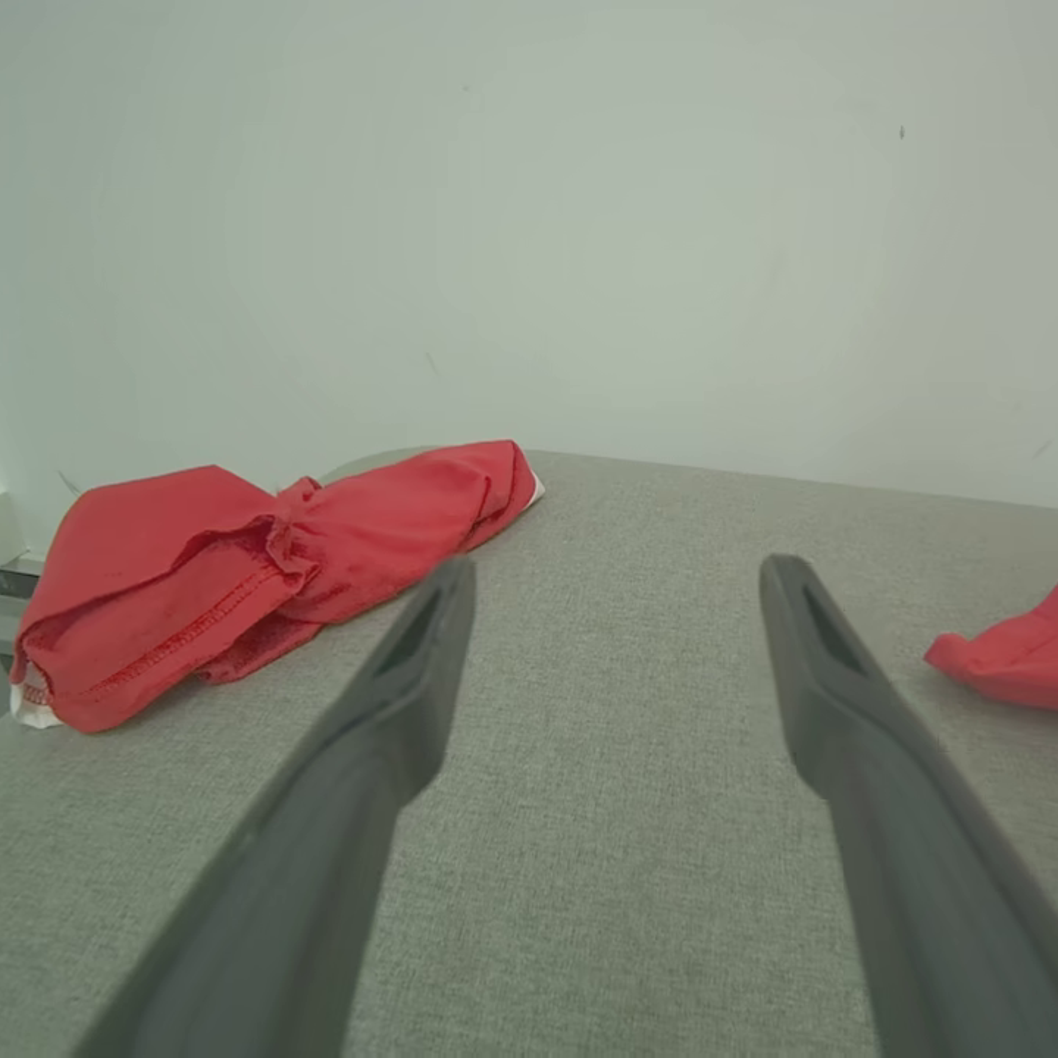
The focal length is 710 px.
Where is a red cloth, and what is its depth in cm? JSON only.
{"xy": [200, 575], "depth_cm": 29.3}
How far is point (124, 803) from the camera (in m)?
0.252
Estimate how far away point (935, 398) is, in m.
0.640
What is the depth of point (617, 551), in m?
0.398
